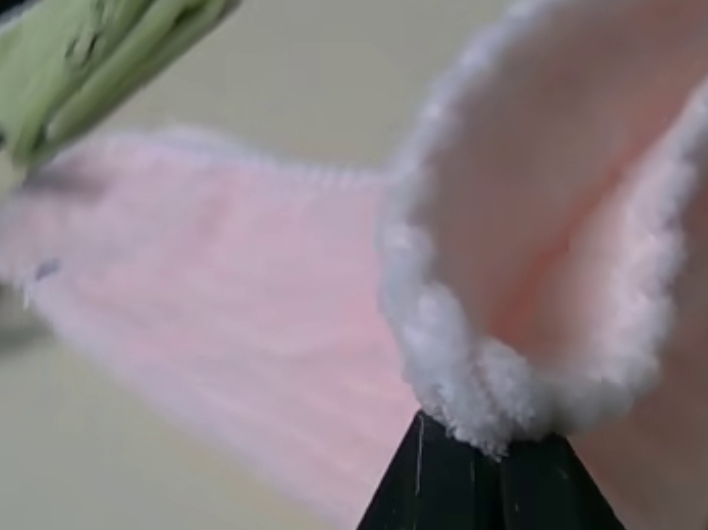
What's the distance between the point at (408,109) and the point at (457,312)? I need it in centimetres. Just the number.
26
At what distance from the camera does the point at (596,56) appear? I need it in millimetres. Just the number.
132
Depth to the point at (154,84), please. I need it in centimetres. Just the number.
52
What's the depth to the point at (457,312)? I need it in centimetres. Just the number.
11
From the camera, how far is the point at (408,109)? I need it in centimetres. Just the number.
35
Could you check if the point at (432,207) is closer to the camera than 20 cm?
Yes
